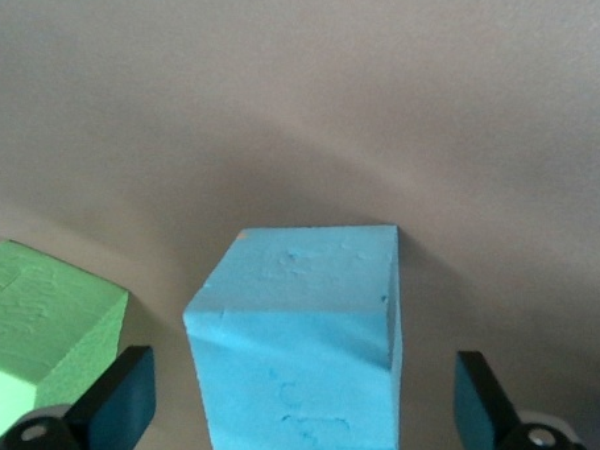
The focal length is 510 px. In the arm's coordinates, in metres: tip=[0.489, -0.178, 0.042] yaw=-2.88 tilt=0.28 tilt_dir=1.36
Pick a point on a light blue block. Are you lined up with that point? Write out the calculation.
Light blue block: pixel (302, 358)
Spot straight below the gripper: (305, 377)
Gap right in the picture: about 0.002 m
Gap up in the picture: about 0.015 m
Picture right, in the arm's axes = (cos(yaw), sin(yaw)) = (cos(-2.88), sin(-2.88)) = (-0.966, -0.259)
Picture up, in the arm's axes = (-sin(yaw), cos(yaw)) = (0.259, -0.966)
Move = gap right * picture right + gap up * picture up = 0.002 * (-0.966, -0.259) + 0.015 * (0.259, -0.966) = (0.002, -0.015) m
New position = tip + move = (0.489, -0.178) + (0.002, -0.015) = (0.491, -0.193) m
Length of the move = sqrt(0.002^2 + (-0.015)^2) = 0.015 m
Lined up (within 0.02 m)? 0.015 < 0.02, so yes
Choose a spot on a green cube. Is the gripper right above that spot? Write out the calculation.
Green cube: pixel (9, 337)
Spot straight below the gripper: (305, 377)
Gap right in the picture: about -0.109 m
Gap up in the picture: about 0.002 m
Picture right, in the arm's axes = (cos(yaw), sin(yaw)) = (cos(-2.88), sin(-2.88)) = (-0.966, -0.259)
Picture up, in the arm's axes = (-sin(yaw), cos(yaw)) = (0.259, -0.966)
Move = gap right * picture right + gap up * picture up = -0.109 * (-0.966, -0.259) + 0.002 * (0.259, -0.966) = (0.106, 0.026) m
New position = tip + move = (0.489, -0.178) + (0.106, 0.026) = (0.595, -0.152) m
Length of the move = sqrt(0.106^2 + 0.026^2) = 0.109 m
Lined up (within 0.02 m)? 0.109 >= 0.02, so no
